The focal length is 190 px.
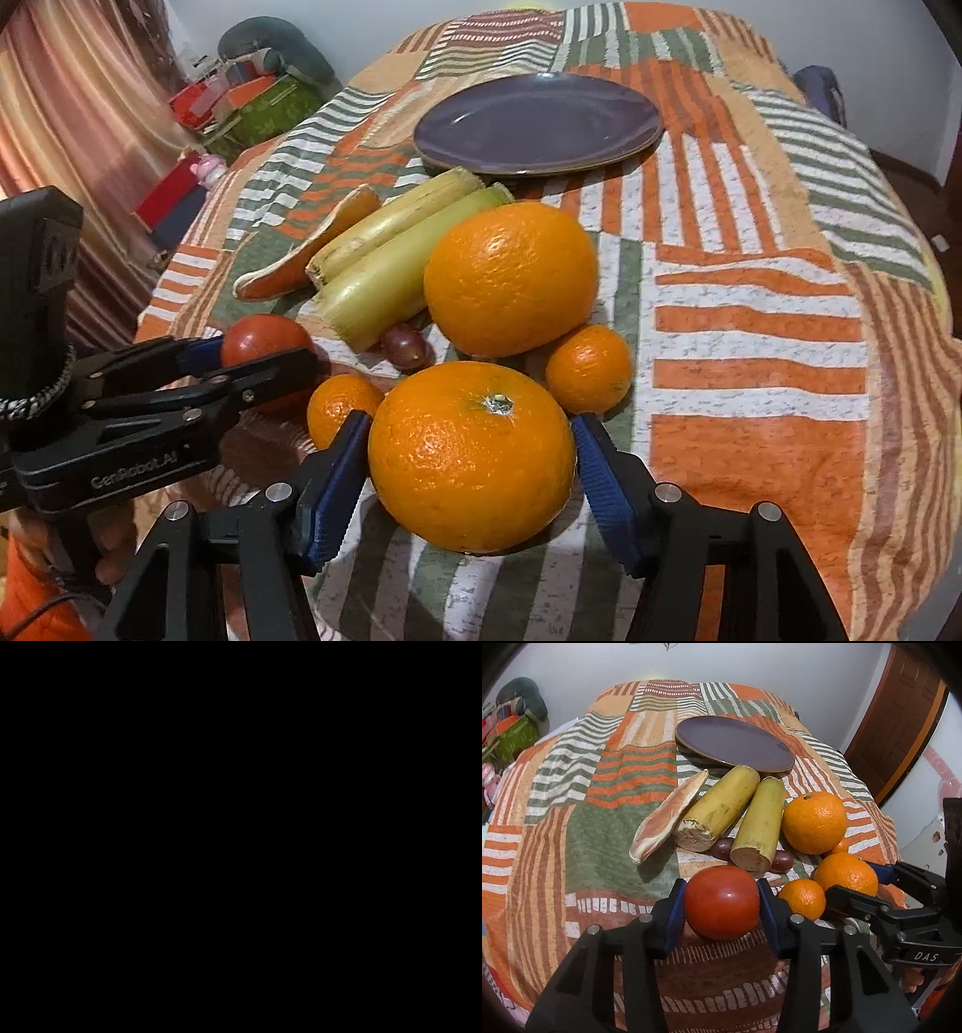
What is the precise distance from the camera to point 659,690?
1.280 feet

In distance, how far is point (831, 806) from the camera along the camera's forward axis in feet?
0.470

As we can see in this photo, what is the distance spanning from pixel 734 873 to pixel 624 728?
31.7cm

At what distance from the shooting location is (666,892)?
126 mm

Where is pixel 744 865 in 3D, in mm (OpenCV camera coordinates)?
(17, 23, 142)

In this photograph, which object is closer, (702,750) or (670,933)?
(670,933)

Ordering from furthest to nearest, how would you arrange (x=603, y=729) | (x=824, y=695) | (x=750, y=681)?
1. (x=824, y=695)
2. (x=750, y=681)
3. (x=603, y=729)

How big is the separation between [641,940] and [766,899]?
66mm

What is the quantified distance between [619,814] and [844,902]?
0.682 ft

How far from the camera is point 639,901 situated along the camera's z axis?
113mm

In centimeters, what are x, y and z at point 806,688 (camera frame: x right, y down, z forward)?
(72.9, -129.0, 108.8)

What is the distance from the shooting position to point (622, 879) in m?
0.120

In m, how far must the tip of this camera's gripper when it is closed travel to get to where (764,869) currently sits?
0.034

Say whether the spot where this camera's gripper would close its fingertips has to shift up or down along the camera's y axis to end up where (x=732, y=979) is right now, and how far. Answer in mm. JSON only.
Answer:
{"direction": "down", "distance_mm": 53}

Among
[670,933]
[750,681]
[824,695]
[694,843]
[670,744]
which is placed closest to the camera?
[670,933]

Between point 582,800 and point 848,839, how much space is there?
1.078 ft

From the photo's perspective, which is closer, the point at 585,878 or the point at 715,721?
the point at 585,878

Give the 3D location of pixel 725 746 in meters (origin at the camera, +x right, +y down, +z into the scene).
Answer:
(0.004, -0.142, 0.270)

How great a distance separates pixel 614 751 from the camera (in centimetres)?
21.2

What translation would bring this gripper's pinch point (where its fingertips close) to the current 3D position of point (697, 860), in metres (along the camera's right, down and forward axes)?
(-0.020, -0.016, 0.016)

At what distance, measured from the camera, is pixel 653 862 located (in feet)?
0.449

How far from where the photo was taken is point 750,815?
0.148 meters

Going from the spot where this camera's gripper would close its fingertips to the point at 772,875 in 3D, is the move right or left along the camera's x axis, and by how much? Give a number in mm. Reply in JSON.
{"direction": "right", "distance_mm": 43}

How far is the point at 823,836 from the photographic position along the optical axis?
0.142 m

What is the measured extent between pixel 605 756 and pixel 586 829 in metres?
0.139

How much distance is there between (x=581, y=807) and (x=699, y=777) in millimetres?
123
